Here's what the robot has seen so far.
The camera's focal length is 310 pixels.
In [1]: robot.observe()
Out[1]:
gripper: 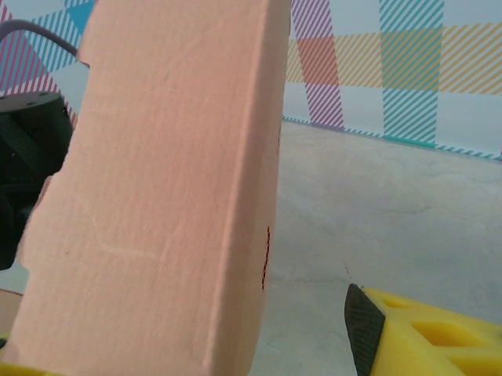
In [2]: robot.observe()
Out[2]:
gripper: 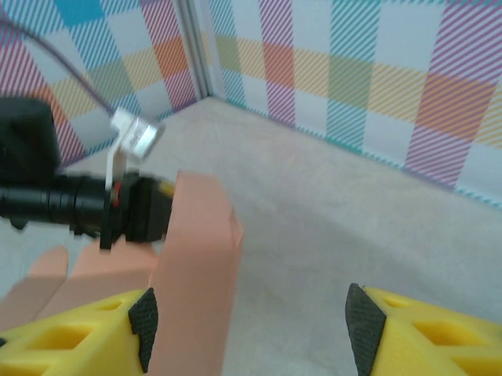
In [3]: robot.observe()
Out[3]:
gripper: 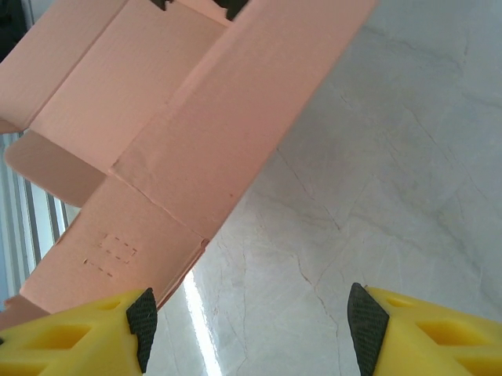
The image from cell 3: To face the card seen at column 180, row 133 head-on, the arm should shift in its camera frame up.
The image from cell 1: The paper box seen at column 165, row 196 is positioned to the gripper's left.
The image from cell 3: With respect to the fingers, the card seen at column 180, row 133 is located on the left.
